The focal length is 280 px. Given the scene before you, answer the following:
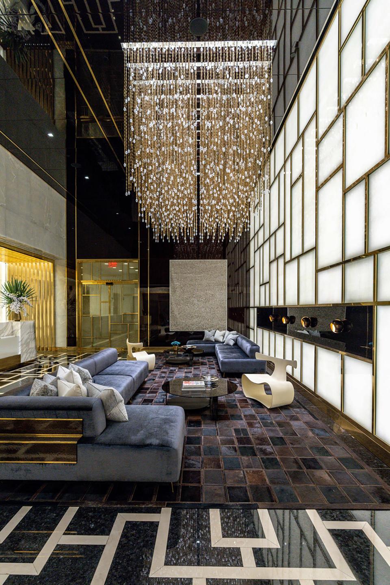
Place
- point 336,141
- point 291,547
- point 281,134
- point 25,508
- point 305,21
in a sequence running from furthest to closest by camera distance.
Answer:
point 281,134 > point 305,21 > point 336,141 > point 25,508 > point 291,547

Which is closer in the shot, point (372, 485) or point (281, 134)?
point (372, 485)

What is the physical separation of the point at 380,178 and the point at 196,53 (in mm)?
3499

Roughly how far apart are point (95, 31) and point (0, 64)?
9.32ft

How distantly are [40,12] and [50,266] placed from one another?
5.97m

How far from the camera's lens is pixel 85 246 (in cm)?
885

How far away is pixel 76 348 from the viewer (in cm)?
881

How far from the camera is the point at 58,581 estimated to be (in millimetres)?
1386

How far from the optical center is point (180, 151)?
4660 mm

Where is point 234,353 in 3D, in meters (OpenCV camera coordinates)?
(0.84, 1.30, 5.95)

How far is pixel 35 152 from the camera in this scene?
702 centimetres

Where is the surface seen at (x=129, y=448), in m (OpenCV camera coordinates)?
(-0.48, 1.15, 2.05)

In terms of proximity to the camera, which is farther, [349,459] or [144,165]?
[144,165]

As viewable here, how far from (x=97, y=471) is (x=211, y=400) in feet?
5.74

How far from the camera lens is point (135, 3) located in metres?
3.81

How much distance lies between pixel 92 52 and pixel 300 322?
5.61 meters

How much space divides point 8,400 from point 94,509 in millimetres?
1049

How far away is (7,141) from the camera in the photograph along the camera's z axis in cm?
625

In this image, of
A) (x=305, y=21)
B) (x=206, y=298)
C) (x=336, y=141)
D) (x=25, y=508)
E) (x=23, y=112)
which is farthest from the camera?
(x=206, y=298)

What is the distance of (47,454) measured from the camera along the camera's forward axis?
211cm

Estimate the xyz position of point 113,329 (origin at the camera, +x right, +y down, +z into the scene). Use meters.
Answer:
(-2.63, 1.20, 8.99)

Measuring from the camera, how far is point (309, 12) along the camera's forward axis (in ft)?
12.1

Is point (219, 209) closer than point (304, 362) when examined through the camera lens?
No
